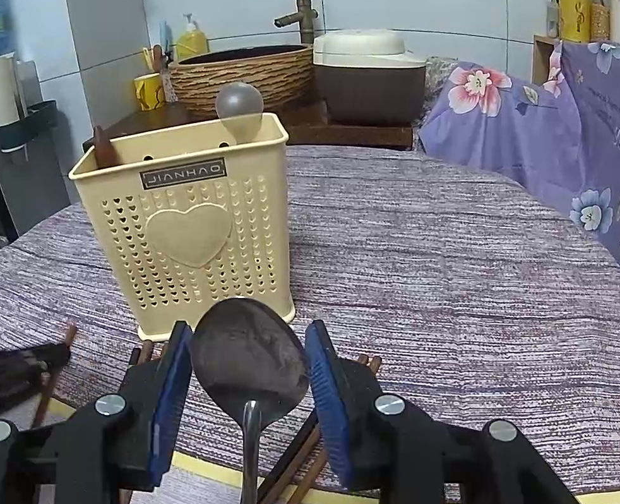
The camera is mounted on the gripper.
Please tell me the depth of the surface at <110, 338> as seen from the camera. The surface at <110, 338> sits about 0.298 m away.
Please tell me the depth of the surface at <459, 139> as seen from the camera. The surface at <459, 139> sits about 0.706 m away.
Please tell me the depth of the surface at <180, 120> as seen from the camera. The surface at <180, 120> sits about 0.888 m away.
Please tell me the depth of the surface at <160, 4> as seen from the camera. The surface at <160, 4> sits about 1.018 m away.
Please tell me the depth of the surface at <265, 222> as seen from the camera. The surface at <265, 222> sits about 0.255 m away.
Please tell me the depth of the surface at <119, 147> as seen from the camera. The surface at <119, 147> sits about 0.262 m away.
